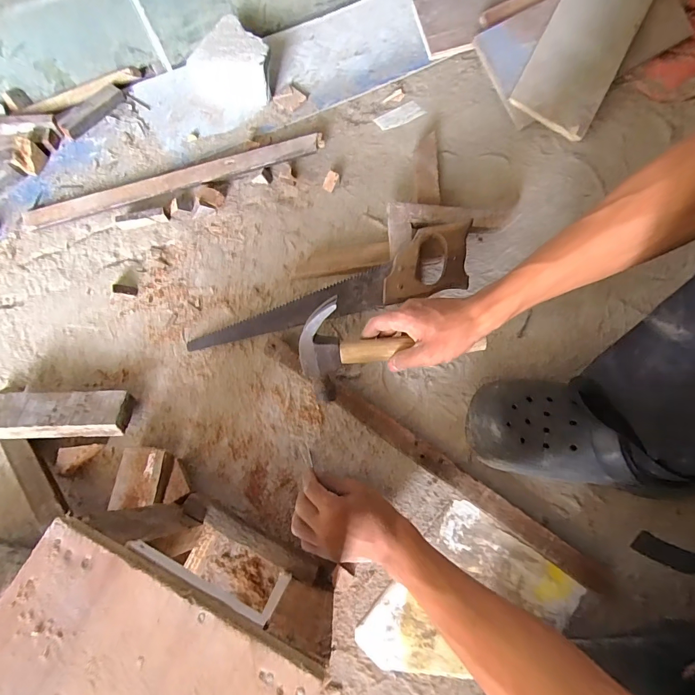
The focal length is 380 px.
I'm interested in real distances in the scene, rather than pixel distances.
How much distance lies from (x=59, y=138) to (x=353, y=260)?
1.847 feet

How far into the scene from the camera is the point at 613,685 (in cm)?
24.6

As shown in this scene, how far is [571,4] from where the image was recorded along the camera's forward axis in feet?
2.073

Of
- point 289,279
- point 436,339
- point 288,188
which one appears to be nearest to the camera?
point 436,339

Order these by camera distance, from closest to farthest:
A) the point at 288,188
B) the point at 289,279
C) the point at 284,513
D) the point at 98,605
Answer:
1. the point at 98,605
2. the point at 284,513
3. the point at 289,279
4. the point at 288,188

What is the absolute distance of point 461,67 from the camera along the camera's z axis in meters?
0.725

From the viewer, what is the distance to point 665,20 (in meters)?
0.696

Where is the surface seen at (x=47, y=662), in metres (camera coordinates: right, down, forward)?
(-0.199, 0.208, 0.250)

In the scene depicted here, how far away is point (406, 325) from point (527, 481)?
0.878ft

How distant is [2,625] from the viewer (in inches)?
10.13

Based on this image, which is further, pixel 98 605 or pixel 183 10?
pixel 183 10

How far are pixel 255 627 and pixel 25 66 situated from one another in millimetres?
914

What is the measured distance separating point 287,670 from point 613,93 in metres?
0.960

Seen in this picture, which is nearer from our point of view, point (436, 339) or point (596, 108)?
point (436, 339)

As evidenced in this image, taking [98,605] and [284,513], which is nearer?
[98,605]

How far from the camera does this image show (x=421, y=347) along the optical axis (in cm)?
39.6

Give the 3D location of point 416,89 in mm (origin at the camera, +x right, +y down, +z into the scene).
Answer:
(129, -482, 706)

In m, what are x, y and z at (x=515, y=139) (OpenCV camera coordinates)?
(0.295, -0.364, 0.661)

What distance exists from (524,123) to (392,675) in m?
0.834

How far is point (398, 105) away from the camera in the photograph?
2.262ft

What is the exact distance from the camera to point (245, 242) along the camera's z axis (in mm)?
606

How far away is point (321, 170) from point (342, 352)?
38.1 centimetres

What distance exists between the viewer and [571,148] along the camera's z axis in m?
0.660
